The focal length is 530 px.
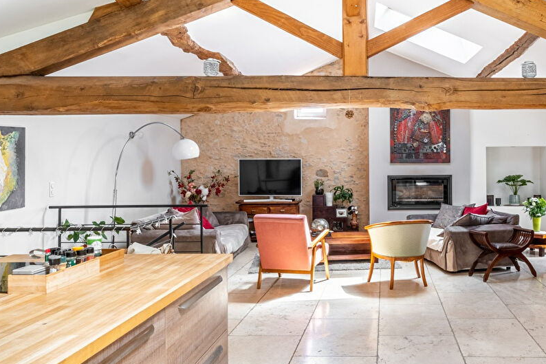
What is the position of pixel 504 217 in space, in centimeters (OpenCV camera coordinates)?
(270, 43, 578)

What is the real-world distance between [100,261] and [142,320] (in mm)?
763

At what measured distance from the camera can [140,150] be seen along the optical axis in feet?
27.0

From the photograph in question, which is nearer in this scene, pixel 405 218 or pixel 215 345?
pixel 215 345

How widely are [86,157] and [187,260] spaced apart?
175 inches

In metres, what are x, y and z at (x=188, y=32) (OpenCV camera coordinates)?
(-0.89, -1.63, 5.93)

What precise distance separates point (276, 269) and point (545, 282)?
292 cm

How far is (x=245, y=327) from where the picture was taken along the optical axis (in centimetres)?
444

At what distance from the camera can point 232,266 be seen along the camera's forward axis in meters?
6.94

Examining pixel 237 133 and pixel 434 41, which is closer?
pixel 434 41

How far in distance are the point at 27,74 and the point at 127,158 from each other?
3243mm

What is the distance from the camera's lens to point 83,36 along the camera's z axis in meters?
4.51

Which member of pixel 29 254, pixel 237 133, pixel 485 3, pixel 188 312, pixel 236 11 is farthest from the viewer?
pixel 237 133

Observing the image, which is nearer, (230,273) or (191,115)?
(230,273)

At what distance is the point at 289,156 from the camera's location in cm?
965

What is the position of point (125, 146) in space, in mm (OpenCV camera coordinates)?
(-1954, -508, 7722)

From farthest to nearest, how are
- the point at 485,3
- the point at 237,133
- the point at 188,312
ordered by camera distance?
the point at 237,133 > the point at 485,3 > the point at 188,312

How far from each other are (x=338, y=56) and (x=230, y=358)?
261cm

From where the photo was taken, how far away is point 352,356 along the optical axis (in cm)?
366

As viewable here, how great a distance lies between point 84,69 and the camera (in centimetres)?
625

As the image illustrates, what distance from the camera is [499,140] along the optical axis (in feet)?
26.4

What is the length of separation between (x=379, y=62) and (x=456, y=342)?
20.9ft

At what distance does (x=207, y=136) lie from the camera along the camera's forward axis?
9776 millimetres
